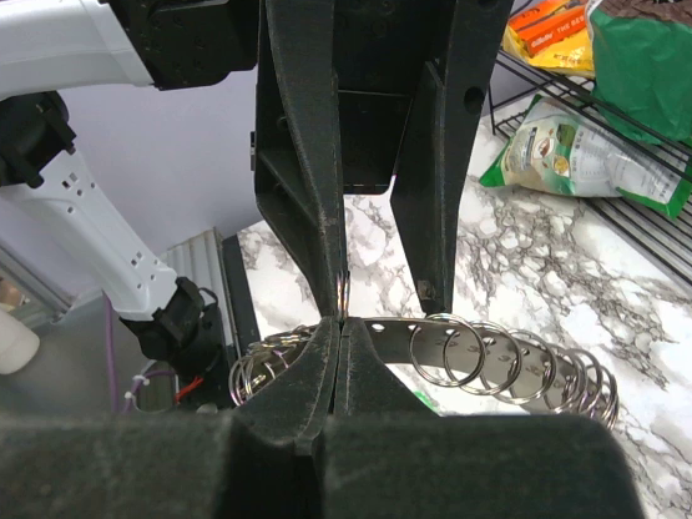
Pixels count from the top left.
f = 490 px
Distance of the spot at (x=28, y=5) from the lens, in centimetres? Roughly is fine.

Approximately 30 centimetres

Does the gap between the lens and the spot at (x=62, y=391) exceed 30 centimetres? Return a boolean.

True

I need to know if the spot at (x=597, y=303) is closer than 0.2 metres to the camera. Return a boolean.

False

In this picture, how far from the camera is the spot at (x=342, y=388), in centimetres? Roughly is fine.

Approximately 9 centimetres

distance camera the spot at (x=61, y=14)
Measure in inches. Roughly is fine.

Approximately 11 inches

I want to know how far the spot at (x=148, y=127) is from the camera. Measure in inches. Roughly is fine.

Approximately 30 inches

